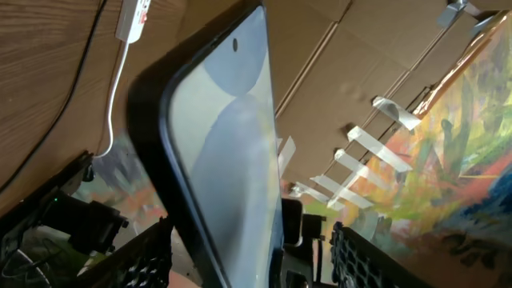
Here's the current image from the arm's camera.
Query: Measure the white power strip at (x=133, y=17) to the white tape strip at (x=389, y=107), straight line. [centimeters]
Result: 85.7 cm
